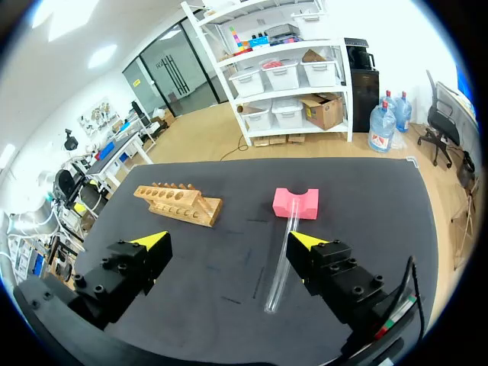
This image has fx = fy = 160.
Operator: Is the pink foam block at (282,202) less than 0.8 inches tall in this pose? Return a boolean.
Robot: False
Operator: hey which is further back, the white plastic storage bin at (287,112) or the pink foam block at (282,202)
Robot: white plastic storage bin
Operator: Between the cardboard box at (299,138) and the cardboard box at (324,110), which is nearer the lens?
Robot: cardboard box at (324,110)
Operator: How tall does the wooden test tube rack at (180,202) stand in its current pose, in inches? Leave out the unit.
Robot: 3.4
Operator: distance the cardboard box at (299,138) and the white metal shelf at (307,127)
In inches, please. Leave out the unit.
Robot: 6.2
